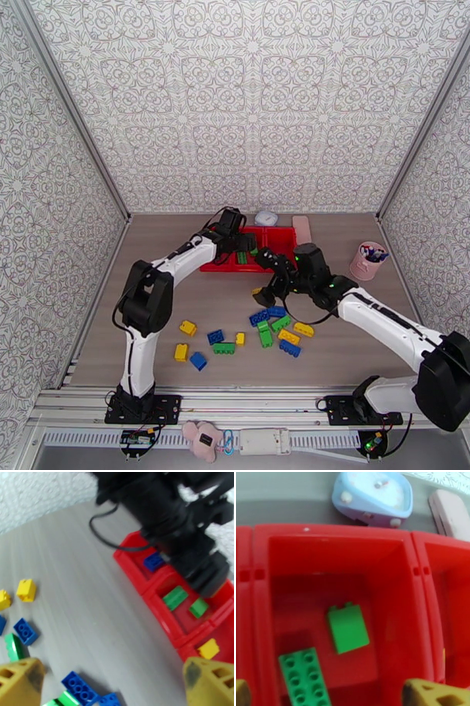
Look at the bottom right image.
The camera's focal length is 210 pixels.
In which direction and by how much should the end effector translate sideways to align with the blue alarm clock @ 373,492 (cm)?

5.7 to the right

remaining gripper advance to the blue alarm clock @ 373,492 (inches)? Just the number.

7.1

